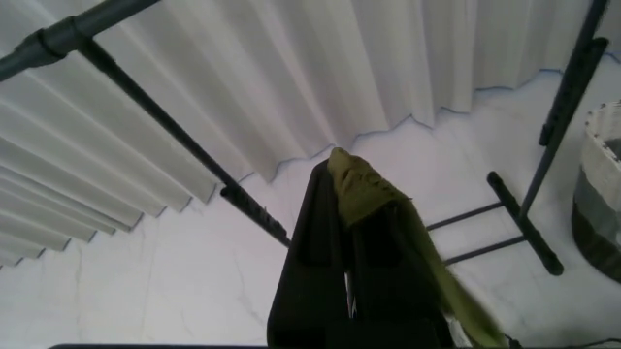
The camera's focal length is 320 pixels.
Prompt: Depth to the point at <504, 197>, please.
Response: 115.9 cm

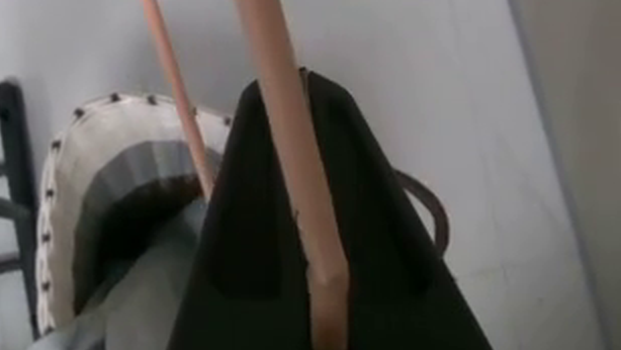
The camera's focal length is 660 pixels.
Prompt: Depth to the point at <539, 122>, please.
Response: 120.6 cm

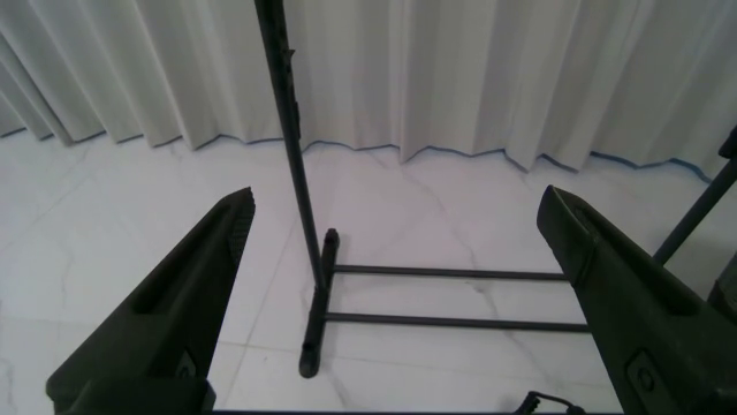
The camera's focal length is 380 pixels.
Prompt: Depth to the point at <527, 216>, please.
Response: 113.2 cm

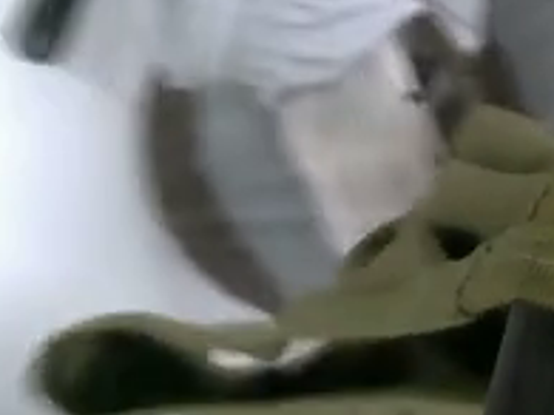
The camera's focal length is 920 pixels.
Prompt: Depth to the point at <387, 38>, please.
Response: 44.6 cm

